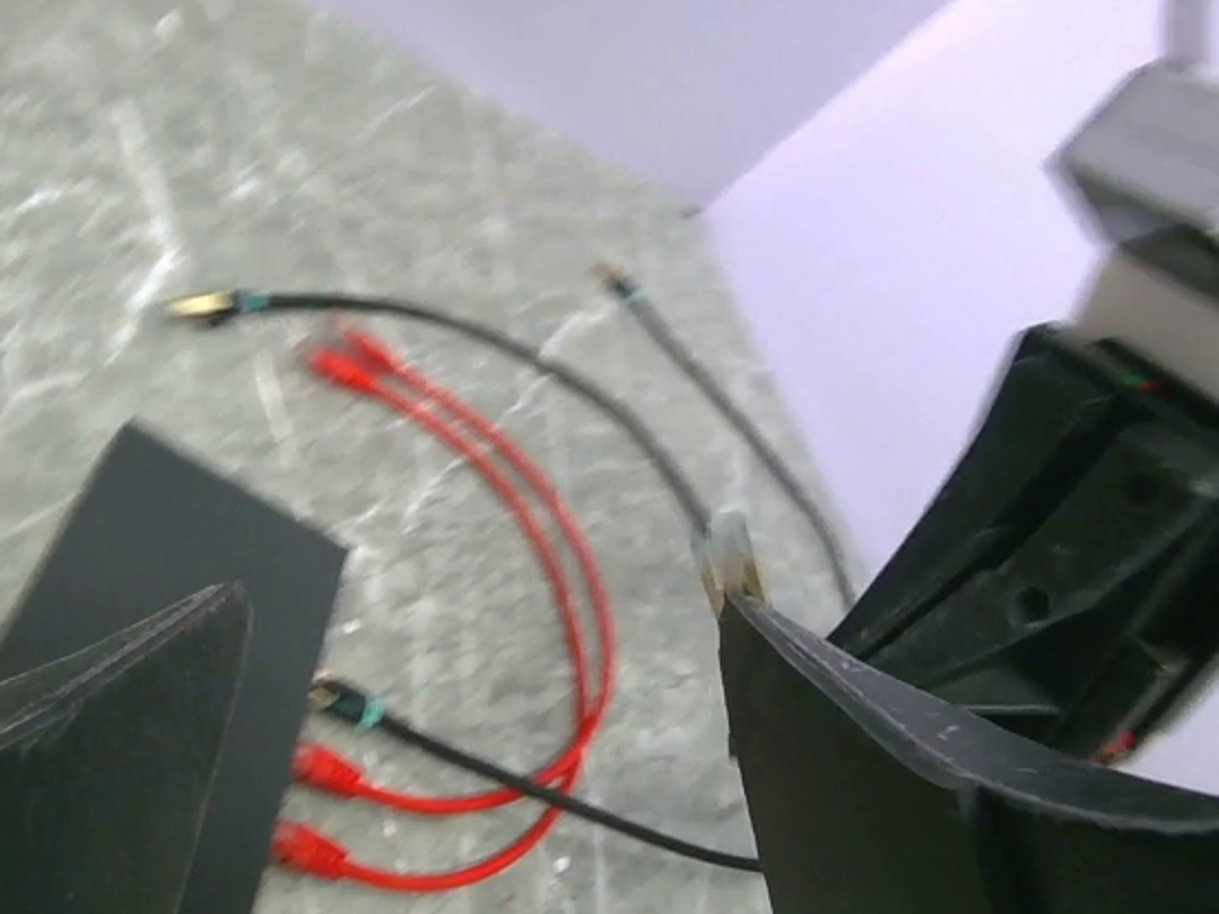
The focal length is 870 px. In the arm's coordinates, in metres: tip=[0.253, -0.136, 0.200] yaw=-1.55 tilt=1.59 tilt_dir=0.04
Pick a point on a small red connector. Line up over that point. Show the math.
Small red connector: at (319, 767)
Spot straight below the gripper: (83, 874)
Offset right in the picture ≈ 0.062 m
Offset up in the picture ≈ 0.048 m
Picture right, in the arm's axes = (cos(yaw), sin(yaw)) = (cos(-1.55), sin(-1.55)) = (0.021, -1.000)
Picture up, in the arm's axes = (-sin(yaw), cos(yaw)) = (1.000, 0.021)
Move = offset right × picture right + offset up × picture up = 0.062 × (0.021, -1.000) + 0.048 × (1.000, 0.021) = (0.049, -0.061) m
Goal = tip + move = (0.253, -0.136) + (0.049, -0.061) = (0.302, -0.197) m
Length of the move = √(0.049² + (-0.061)²) = 0.078 m
Already lined up (within 0.02 m)? 0.078 ≥ 0.02, so no
